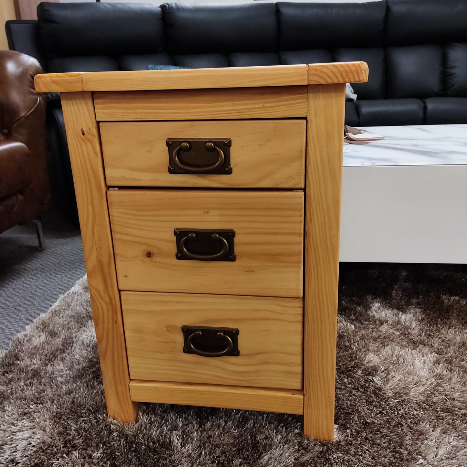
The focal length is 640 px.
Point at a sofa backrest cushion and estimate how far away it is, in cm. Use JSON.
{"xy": [220, 28], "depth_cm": 288.8}
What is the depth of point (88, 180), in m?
1.200
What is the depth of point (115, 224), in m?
1.220
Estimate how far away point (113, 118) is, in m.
1.165
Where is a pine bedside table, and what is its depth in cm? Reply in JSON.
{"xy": [212, 233], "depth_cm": 119.1}
